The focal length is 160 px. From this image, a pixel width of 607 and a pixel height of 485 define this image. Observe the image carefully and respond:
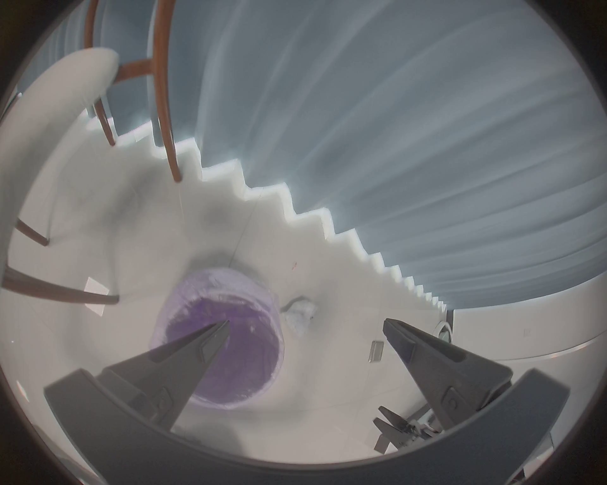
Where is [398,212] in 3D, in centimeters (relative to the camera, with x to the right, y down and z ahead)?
(33.7, -11.0, 52.4)

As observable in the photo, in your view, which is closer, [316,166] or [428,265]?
[316,166]

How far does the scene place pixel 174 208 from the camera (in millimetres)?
464

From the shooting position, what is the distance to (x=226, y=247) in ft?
1.719

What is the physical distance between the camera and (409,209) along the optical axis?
1.595ft

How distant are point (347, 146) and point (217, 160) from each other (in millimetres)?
429

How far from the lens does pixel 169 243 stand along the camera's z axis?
43.2cm

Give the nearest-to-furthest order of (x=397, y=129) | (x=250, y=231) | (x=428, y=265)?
(x=397, y=129) < (x=250, y=231) < (x=428, y=265)

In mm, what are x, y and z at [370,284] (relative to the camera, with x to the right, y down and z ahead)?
(355, 217, 806)

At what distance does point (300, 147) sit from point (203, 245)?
42.3 cm

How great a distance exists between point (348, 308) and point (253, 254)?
0.480 meters

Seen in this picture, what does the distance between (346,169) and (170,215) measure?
593mm

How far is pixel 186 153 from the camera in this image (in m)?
0.501

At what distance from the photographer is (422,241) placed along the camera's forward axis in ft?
1.943

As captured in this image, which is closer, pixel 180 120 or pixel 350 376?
pixel 180 120

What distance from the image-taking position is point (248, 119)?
36.6cm

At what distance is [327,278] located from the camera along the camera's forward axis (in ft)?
2.251

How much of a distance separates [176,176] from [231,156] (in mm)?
199

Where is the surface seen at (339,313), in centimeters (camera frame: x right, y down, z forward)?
(15.5, 30.6, 66.8)

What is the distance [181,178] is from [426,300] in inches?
67.78

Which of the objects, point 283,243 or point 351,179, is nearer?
point 351,179

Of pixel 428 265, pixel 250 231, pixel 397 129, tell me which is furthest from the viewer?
pixel 428 265

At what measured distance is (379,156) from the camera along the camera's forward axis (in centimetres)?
36.9
